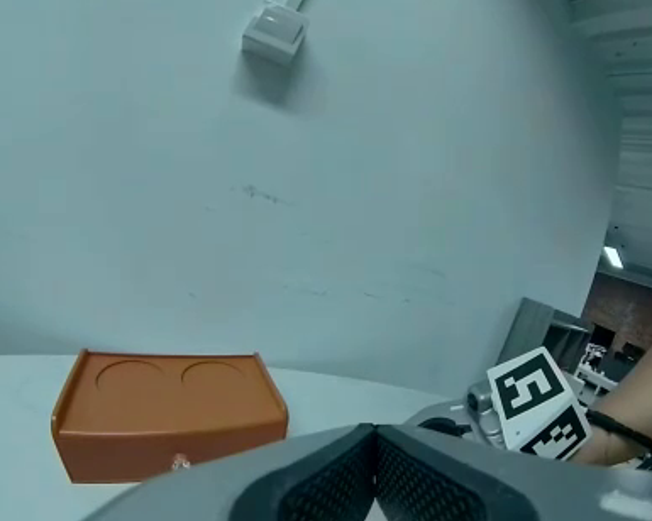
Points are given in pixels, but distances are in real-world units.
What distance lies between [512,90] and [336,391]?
37.90 inches

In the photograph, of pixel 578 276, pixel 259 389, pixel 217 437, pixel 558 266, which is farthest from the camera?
pixel 578 276

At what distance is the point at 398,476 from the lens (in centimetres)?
7.1

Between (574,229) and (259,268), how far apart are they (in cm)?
136.9

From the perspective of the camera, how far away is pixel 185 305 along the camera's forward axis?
423 millimetres

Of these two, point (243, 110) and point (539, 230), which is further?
point (539, 230)

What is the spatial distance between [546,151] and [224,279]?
1.080 metres

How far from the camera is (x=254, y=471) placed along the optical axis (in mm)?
61

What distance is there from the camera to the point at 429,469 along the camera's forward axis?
5.9cm

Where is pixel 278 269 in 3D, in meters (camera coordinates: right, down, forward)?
(-0.087, 0.016, 0.471)

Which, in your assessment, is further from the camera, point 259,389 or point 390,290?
point 390,290

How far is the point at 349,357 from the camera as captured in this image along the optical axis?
0.555 metres

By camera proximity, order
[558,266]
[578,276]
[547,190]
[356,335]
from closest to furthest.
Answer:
[356,335] → [547,190] → [558,266] → [578,276]

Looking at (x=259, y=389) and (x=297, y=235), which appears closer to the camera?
(x=259, y=389)

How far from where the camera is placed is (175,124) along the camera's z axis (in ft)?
1.233

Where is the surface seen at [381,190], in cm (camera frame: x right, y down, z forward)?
(11.1, -14.6, 51.5)

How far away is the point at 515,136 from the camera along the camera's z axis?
2.073 feet

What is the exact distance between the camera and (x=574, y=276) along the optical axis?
0.992 m

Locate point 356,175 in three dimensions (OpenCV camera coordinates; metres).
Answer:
(0.056, -0.167, 0.491)

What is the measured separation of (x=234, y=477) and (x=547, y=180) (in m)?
1.137

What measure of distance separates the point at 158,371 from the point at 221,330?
0.539ft

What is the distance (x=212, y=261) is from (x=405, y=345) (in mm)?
490

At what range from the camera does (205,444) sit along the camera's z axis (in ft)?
0.709
